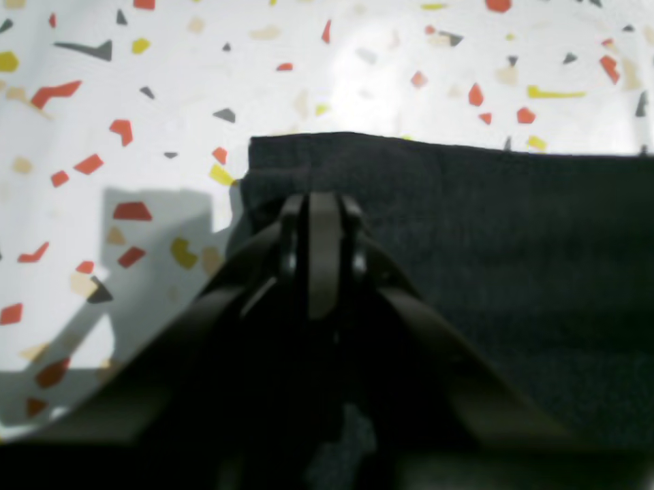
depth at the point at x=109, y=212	0.148 m.
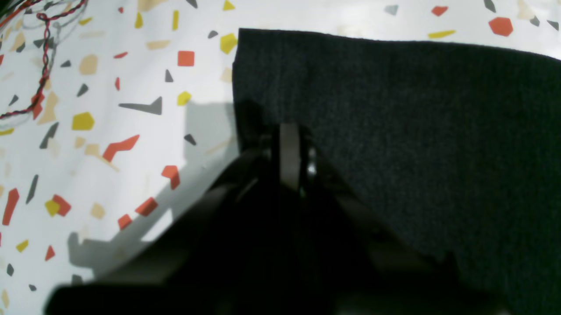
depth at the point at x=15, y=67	0.196 m.
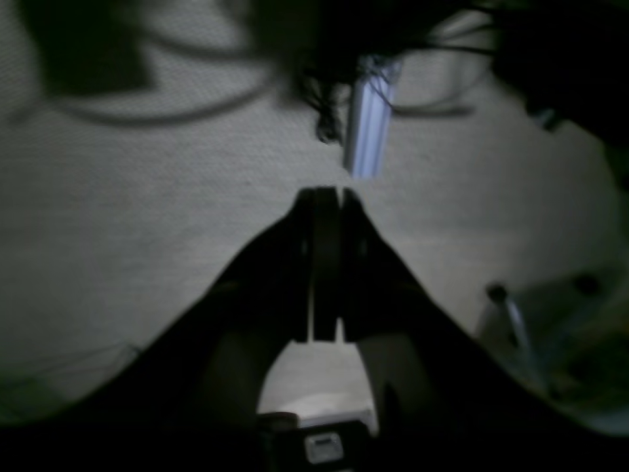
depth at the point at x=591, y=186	0.828 m.
